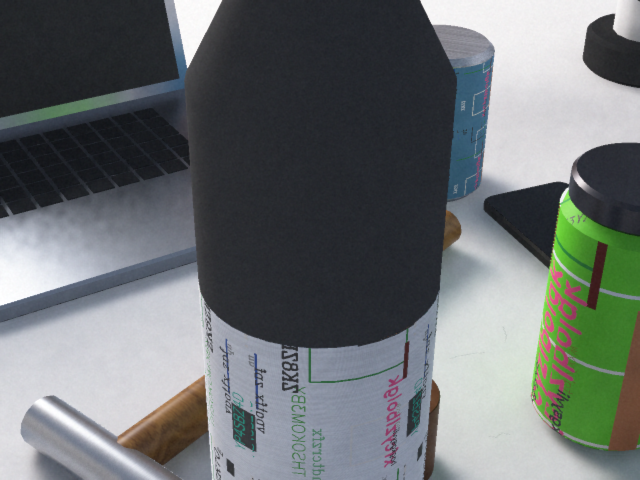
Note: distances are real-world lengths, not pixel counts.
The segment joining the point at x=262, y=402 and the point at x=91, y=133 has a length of 19.1 inches.
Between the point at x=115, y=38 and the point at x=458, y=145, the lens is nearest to the point at x=458, y=145.
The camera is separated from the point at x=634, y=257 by 17.3 inches.
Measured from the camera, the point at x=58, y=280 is 24.1 inches away.
